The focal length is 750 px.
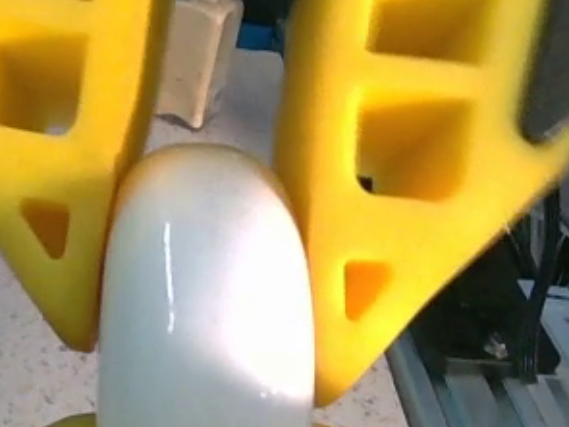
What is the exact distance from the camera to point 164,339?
0.061 metres

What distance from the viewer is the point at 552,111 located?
7.3 centimetres

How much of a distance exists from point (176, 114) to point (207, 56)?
0.050 m

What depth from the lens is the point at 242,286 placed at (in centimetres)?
6.3

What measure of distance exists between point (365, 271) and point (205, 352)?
23 millimetres

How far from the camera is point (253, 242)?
6.5cm

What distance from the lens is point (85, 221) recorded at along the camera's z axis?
72mm

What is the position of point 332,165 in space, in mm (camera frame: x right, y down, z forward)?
(4, -5, 73)

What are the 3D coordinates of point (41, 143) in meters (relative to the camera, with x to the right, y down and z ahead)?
(-0.023, -0.007, 0.070)

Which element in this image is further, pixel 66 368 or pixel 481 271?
pixel 481 271

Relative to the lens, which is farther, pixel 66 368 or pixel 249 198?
pixel 66 368

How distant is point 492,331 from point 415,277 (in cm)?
33.5

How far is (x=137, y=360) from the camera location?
2.42 inches

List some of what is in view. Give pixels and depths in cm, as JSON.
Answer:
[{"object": "glossy white pebble-shaped charging case", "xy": [205, 292], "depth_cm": 6.2}]

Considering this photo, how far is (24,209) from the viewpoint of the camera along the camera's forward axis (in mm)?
72

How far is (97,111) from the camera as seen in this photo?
7.0 cm

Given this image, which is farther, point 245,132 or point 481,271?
point 245,132
